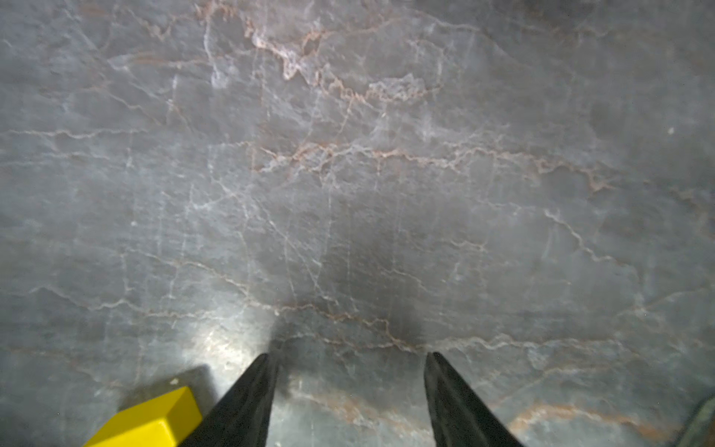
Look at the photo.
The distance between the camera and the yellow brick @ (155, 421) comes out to 8 cm.
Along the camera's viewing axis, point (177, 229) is 9 cm out.
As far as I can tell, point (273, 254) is 9 cm from the camera.
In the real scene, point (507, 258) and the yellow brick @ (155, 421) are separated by 14 cm, point to point.
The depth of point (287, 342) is 10 cm.
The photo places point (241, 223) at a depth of 9 cm.
